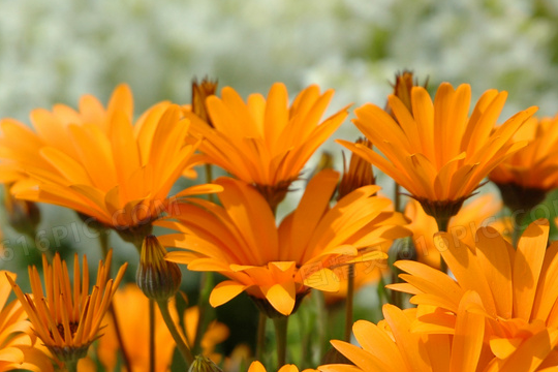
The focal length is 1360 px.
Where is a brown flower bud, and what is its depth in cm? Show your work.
Position in the image: (157, 271)
Edges: (146, 236), (165, 300)
Apparent size = sqrt((165 - 146)^2 + (300 - 236)^2) = 67 px
Real size ≈ 1.7 cm
Distance from the camera = focal length * real size / apparent size = 1360 * 1.7 / 67 = 34.5 cm
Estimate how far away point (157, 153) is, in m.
0.37
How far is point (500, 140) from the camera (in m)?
0.34
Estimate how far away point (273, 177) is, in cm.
37.2
